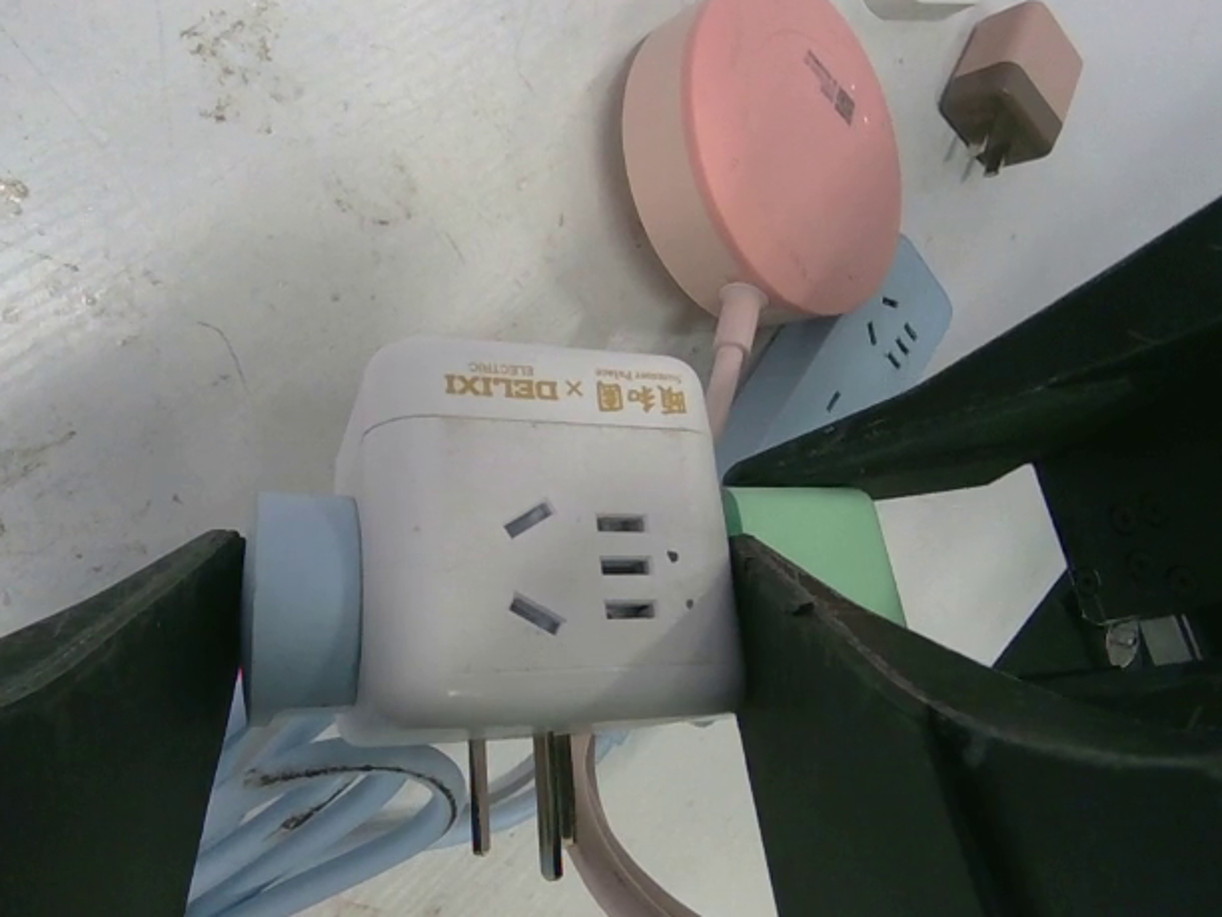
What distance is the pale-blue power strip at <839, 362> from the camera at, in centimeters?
27.9 centimeters
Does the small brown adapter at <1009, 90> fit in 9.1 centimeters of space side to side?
yes
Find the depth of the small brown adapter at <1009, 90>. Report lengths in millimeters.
313 millimeters
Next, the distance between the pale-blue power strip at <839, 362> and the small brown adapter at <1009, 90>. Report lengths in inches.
5.2 inches
